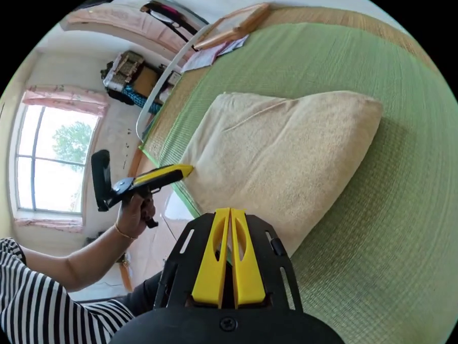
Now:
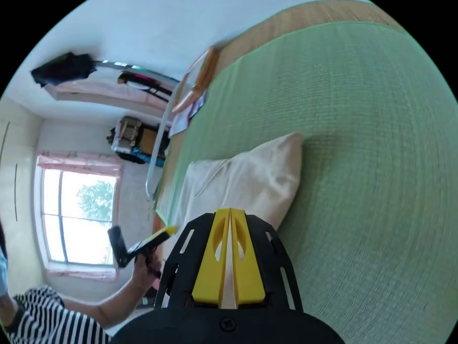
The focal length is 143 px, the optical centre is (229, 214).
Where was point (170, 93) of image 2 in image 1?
[194, 32]
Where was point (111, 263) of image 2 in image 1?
[78, 211]
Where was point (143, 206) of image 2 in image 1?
[121, 151]
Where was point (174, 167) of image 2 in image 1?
[182, 102]
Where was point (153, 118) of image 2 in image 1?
[159, 58]
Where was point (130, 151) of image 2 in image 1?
[122, 88]
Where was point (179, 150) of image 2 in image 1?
[193, 87]
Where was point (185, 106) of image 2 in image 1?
[215, 44]
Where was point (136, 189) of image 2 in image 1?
[118, 131]
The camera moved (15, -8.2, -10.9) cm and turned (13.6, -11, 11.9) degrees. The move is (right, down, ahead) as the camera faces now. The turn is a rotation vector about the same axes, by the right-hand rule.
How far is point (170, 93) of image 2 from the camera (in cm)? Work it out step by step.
In image 1: (194, 32)
Lens distortion: too large to triangulate
Depth ~ 115.9 cm
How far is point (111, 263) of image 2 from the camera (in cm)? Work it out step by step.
In image 1: (78, 211)
Lens distortion: too large to triangulate
Depth ~ 374.9 cm
